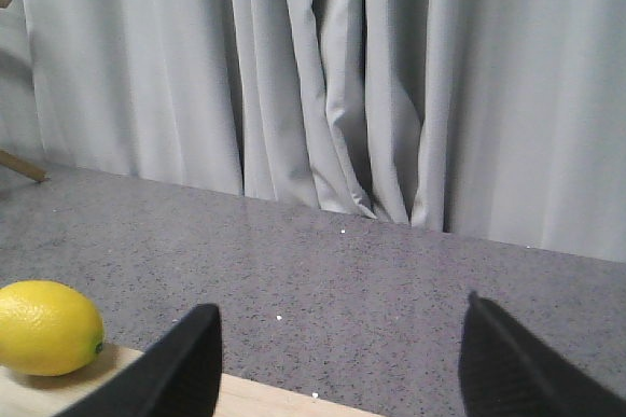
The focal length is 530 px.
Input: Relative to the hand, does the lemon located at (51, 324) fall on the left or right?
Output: Left, I think.
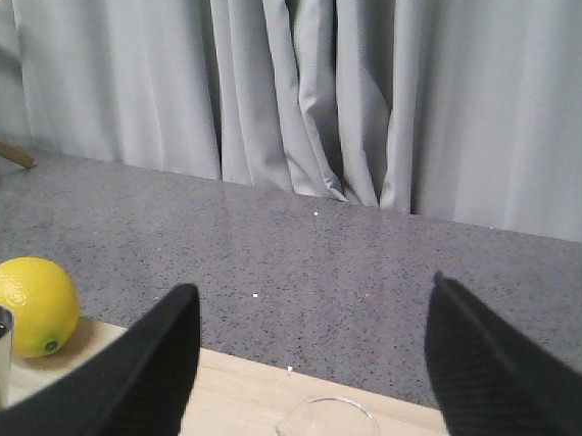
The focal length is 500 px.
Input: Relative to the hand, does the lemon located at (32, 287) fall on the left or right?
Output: Left, I think.
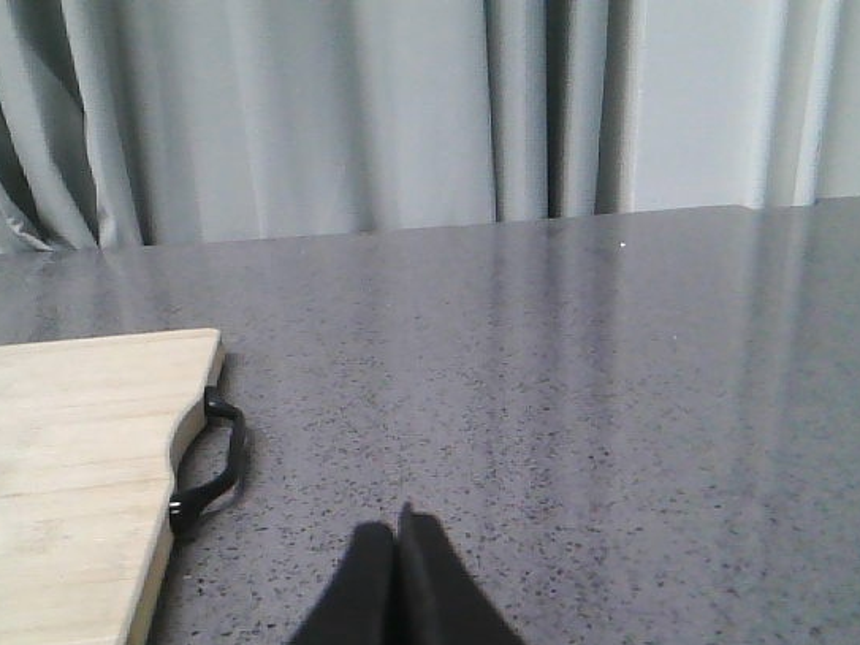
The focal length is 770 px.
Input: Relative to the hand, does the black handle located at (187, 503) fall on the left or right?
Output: Left, I think.
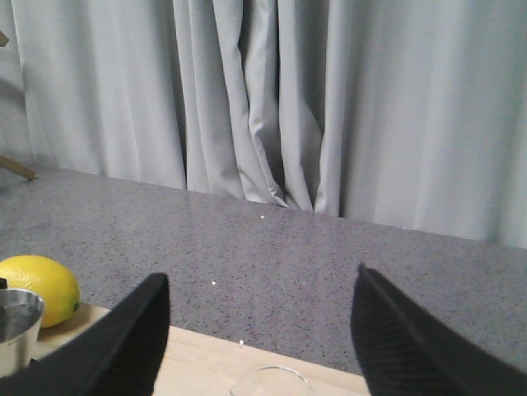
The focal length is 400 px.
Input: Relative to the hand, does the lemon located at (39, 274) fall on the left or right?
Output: Left, I think.
